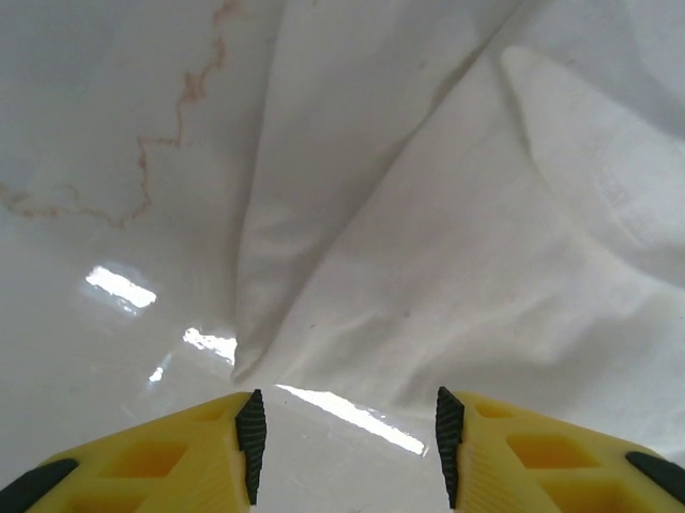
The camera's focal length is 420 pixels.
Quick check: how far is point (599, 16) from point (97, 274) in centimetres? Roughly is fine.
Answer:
17 cm
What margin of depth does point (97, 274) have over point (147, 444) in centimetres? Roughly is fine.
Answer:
5 cm
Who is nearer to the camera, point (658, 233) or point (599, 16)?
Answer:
point (599, 16)
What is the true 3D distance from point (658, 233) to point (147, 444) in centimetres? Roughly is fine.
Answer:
17 cm
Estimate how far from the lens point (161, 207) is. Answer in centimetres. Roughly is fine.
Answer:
12 cm
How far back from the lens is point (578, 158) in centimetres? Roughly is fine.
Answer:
14 cm
